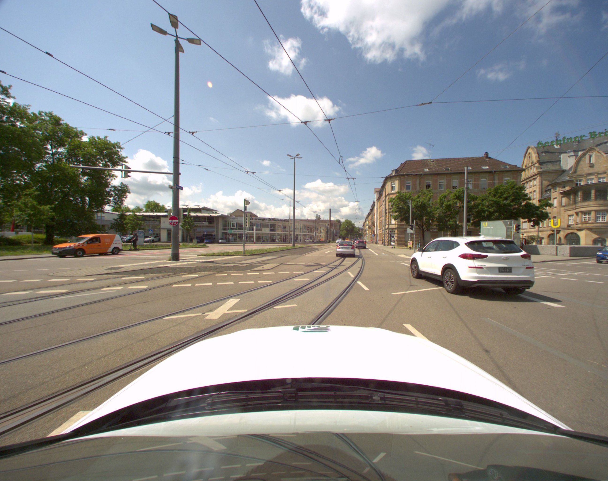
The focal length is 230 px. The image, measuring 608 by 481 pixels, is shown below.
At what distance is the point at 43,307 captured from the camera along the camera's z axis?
16.5 ft

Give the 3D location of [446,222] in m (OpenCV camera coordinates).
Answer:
(24.76, -2.90, 40.75)

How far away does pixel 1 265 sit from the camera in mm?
13273

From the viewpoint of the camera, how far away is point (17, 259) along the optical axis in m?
15.9

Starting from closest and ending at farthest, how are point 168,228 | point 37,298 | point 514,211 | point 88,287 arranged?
point 37,298 → point 88,287 → point 514,211 → point 168,228

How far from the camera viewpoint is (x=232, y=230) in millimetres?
61752

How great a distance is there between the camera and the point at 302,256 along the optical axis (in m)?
18.1

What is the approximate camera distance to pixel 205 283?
24.8 ft

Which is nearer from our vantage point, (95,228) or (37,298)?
(37,298)

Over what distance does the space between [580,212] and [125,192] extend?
81.1 meters

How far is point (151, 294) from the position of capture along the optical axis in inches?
241

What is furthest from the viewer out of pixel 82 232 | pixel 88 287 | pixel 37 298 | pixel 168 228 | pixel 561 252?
pixel 168 228

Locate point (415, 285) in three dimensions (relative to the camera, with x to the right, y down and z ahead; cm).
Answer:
(348, 148, 738)

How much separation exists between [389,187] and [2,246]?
205ft

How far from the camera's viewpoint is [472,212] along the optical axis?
41.0m

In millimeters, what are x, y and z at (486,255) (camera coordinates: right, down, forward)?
(4282, 393, 5466)

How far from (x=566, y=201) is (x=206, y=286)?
70345mm

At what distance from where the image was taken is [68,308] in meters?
4.84

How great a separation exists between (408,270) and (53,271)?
50.2 ft

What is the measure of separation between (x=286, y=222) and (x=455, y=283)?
6334 centimetres

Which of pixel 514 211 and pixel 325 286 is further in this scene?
pixel 514 211

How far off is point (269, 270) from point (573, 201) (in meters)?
65.6
